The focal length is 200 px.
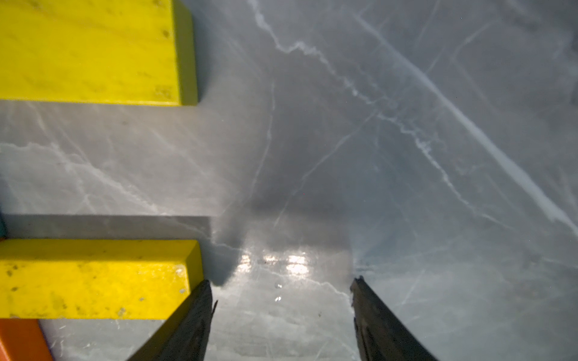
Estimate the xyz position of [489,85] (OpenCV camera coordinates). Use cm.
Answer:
(7.8, -3.2, 7.6)

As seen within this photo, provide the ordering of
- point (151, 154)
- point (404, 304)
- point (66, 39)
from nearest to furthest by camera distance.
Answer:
1. point (66, 39)
2. point (151, 154)
3. point (404, 304)

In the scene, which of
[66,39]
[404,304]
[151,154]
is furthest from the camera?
[404,304]

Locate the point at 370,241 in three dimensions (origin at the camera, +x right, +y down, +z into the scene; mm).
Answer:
(41, 29, 95)

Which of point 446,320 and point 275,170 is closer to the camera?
point 275,170

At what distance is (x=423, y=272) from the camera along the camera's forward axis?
0.328ft

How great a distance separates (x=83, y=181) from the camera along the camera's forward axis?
0.088 metres

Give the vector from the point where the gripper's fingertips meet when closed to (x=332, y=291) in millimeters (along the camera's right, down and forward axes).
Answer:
(25, 4, 8)

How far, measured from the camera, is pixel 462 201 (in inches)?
3.52

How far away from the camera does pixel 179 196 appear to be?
0.089 meters

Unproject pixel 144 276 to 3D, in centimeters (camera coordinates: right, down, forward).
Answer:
(-5.7, 3.9, 8.4)

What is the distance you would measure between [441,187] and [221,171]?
0.095 metres

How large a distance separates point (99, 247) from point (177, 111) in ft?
0.221

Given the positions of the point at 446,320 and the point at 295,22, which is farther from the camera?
the point at 446,320

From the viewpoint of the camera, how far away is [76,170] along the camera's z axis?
8.6 cm

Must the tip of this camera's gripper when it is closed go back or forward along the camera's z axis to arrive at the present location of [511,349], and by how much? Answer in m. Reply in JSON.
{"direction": "forward", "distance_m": 0.019}

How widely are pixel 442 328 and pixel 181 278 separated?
0.449 ft

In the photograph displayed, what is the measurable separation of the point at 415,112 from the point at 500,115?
34 millimetres

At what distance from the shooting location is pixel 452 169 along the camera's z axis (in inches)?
3.36

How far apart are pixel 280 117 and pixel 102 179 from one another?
81 mm

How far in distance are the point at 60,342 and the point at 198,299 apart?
0.105 meters

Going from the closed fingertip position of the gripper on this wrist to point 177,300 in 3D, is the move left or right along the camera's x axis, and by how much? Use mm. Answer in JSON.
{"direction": "left", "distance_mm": 46}

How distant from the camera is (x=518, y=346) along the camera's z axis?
114 mm

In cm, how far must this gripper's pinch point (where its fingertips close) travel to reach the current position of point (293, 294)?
1.2

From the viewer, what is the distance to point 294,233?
0.309ft

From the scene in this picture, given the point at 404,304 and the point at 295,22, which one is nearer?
the point at 295,22

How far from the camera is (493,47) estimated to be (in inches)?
2.87
